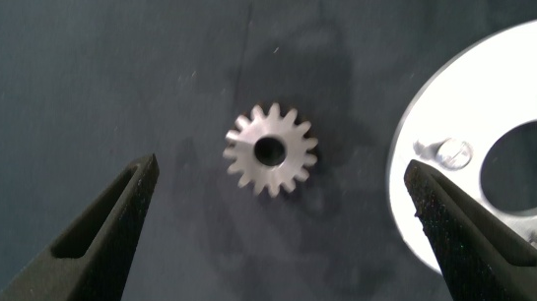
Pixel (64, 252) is 10.0 cm above the table.
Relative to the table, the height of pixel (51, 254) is 10.3 cm.
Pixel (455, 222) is 7.9 cm above the table.
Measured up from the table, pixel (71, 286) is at 11.1 cm.
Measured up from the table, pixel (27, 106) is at 0.0 cm.
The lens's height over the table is 16.5 cm.
